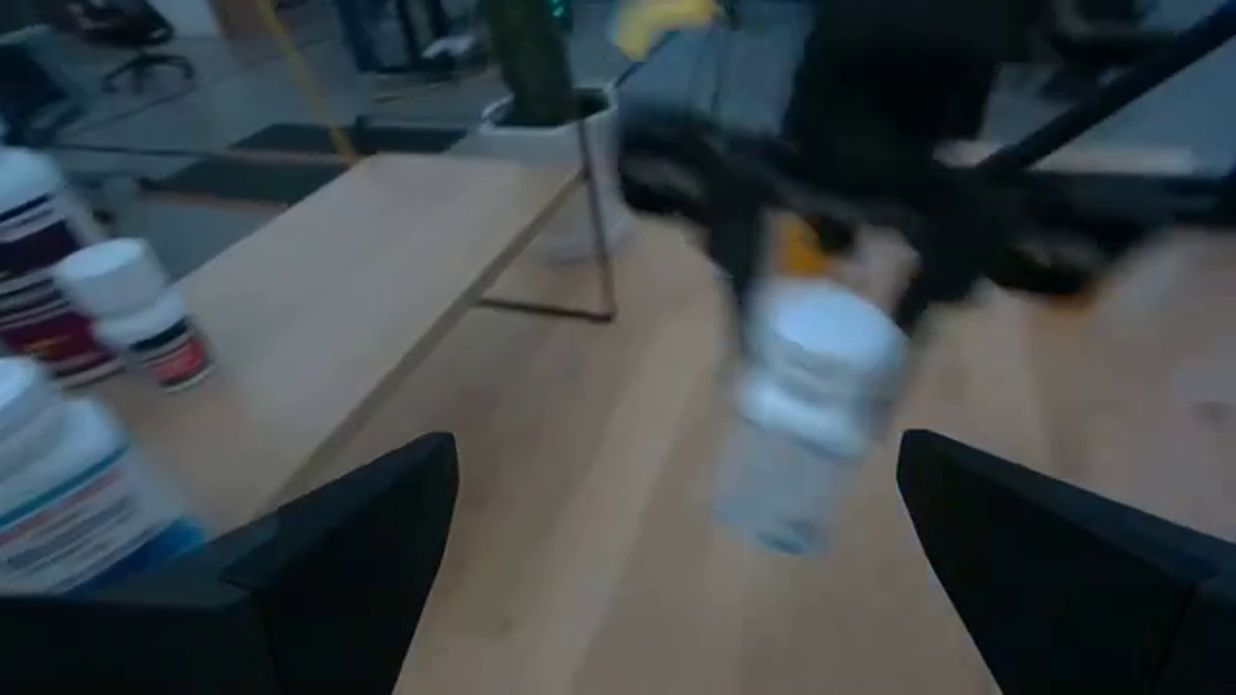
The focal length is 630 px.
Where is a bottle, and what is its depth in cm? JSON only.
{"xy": [112, 278], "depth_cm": 26.0}
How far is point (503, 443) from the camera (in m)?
0.459
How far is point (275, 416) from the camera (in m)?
0.280
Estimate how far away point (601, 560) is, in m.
0.373
